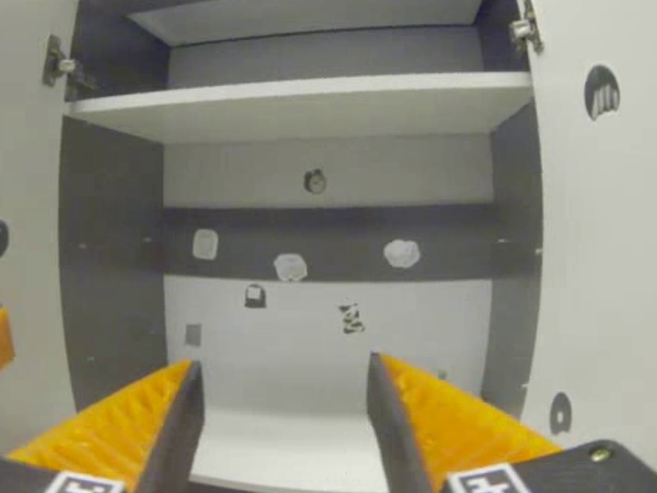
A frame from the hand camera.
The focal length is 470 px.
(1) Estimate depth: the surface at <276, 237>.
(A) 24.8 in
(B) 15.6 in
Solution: (A) 24.8 in
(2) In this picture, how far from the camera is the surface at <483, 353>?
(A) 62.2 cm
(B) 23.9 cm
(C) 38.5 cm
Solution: (A) 62.2 cm
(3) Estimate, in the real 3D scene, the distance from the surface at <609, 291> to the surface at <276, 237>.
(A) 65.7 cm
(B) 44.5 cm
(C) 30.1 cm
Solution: (B) 44.5 cm
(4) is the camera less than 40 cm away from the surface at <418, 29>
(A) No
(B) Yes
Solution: (A) No
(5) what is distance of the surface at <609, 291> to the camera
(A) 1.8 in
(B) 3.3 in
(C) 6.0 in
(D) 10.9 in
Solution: (D) 10.9 in
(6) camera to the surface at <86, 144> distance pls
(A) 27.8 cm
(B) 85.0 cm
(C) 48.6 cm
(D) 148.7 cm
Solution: (C) 48.6 cm
